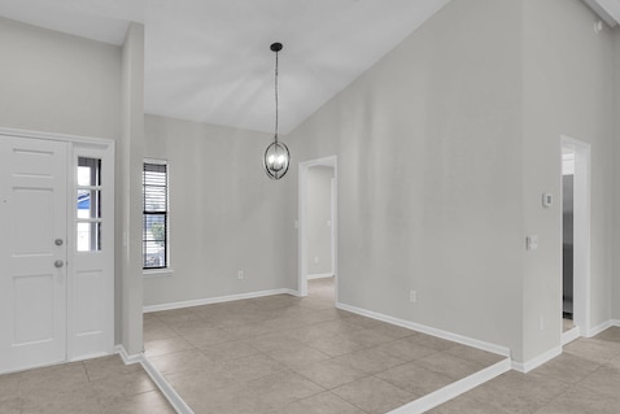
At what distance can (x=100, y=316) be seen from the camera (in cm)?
367

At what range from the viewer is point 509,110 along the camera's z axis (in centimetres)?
367

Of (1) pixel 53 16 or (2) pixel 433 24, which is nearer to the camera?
(1) pixel 53 16

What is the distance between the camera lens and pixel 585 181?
4.62 m

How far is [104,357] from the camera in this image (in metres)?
3.61

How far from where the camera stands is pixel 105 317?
12.1ft

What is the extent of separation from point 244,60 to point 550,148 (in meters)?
3.36

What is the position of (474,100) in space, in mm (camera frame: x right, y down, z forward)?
(1610, -1043, 3955)

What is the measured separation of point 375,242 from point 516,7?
2.79 m

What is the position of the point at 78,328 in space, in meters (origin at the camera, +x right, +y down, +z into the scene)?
(-2.23, 1.18, 3.54)

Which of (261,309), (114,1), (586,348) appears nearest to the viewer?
(114,1)

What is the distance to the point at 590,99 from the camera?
4673 mm

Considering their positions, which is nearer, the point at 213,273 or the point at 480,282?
the point at 480,282

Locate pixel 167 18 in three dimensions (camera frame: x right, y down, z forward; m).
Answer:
(-1.34, -1.76, 3.62)

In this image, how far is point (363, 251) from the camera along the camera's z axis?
16.8 ft

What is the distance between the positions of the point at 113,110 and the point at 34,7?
1.02 meters

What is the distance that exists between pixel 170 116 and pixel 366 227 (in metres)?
3.19

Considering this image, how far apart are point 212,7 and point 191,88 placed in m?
1.46

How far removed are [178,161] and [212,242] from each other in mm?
1300

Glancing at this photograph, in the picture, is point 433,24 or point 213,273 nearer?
point 433,24

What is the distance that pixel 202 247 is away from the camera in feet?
18.8

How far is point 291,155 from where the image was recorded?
6471mm

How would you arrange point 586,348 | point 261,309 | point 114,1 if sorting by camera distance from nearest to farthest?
point 114,1
point 586,348
point 261,309
